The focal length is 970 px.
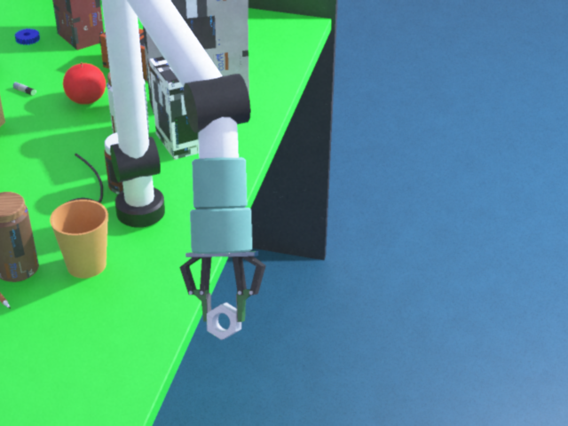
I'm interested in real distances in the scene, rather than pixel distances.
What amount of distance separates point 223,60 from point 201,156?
72.0cm

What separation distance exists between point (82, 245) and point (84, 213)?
0.08 metres

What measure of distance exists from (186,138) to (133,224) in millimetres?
228

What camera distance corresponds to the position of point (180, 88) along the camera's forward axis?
1.72m

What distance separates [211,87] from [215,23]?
0.68 metres

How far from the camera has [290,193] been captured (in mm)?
2604

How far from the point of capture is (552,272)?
105.86 inches

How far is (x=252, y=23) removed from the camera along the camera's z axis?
2233 mm

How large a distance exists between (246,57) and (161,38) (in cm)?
65.1

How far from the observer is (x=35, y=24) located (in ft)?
7.27

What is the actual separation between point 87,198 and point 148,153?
187 millimetres

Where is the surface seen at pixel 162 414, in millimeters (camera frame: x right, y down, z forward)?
(-285, 475, 2286)

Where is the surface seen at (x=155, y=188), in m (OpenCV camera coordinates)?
(-0.221, -0.042, 1.679)

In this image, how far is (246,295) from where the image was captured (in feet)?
3.96

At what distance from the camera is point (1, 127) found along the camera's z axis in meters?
1.89

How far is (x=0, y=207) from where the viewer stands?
1.47 metres

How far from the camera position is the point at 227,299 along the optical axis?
2.59m

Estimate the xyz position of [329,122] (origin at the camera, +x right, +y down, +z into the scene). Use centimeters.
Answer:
(11.5, -22.9, 243.2)
